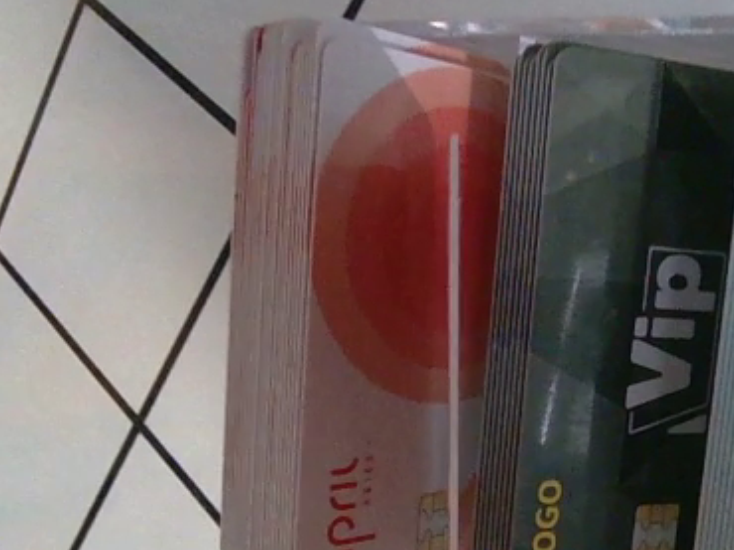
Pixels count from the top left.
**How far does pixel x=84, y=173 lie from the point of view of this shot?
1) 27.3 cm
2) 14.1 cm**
1

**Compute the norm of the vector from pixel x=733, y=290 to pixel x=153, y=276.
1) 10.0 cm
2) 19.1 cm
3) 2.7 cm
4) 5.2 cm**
2

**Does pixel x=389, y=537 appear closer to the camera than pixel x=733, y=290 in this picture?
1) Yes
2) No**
2

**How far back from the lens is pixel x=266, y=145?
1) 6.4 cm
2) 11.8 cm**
2

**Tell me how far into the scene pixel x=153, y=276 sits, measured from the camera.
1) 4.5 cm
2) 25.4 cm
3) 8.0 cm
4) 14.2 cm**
2

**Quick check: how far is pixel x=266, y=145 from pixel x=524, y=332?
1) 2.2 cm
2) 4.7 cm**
2

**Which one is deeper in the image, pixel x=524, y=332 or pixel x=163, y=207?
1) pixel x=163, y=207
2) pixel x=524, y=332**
1

